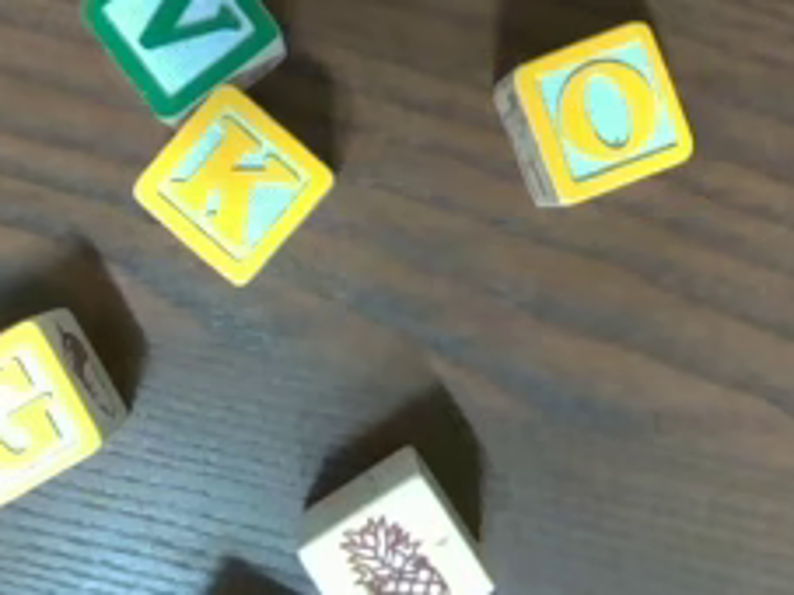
If the camera image were flipped horizontally, on which side of the yellow cube at (236, 180) would the pineapple-faced cube at (393, 561) appear, right or left? Left.
Suppose a light puff of air blows the yellow cube at (236, 180) slightly toward the camera's right. Do the yellow cube at (236, 180) and the pineapple-faced cube at (393, 561) end up closer together or further apart? Closer together.
